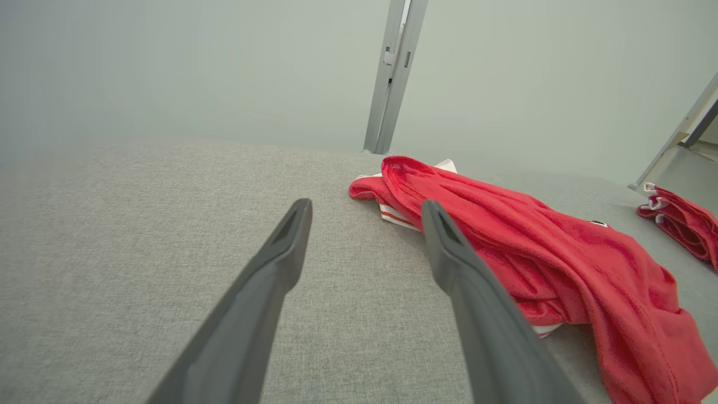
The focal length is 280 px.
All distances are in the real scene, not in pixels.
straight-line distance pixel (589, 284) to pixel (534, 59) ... 70.8cm
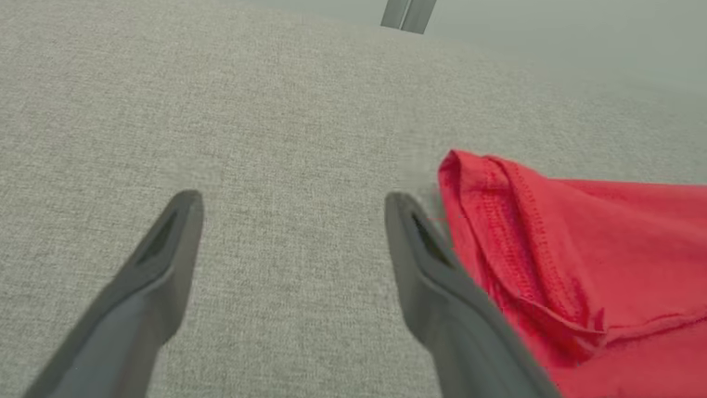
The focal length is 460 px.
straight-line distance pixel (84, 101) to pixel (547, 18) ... 75.1cm
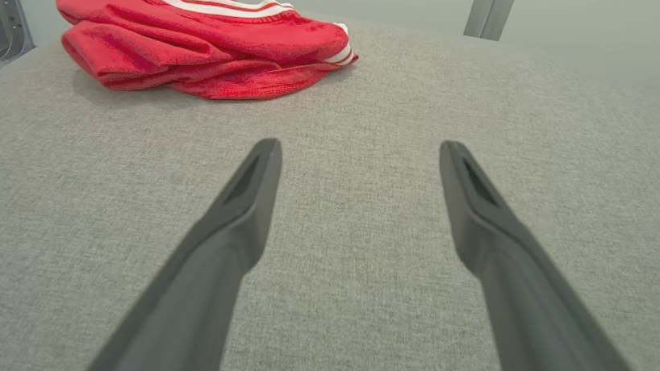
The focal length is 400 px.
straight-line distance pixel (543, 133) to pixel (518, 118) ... 2.3cm
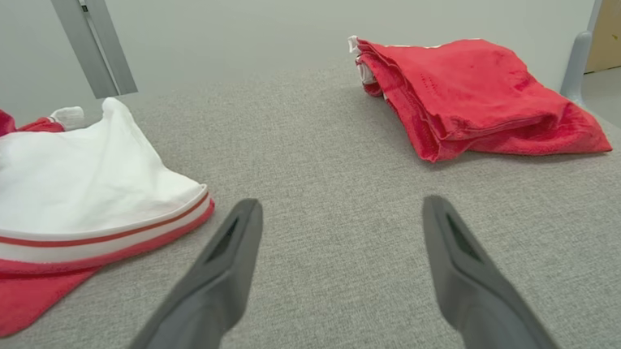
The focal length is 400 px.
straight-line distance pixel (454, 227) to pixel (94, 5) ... 75.1cm
